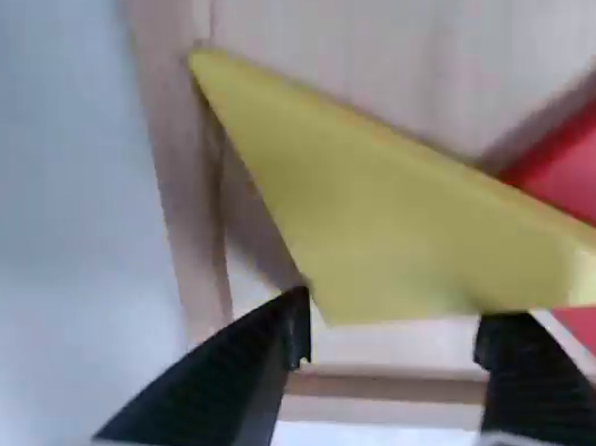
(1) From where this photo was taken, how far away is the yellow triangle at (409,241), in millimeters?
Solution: 120
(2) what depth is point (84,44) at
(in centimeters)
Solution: 11.5
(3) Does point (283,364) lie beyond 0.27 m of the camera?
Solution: no
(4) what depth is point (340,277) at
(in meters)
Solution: 0.133
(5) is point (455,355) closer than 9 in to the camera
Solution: yes
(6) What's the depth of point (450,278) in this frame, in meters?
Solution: 0.122
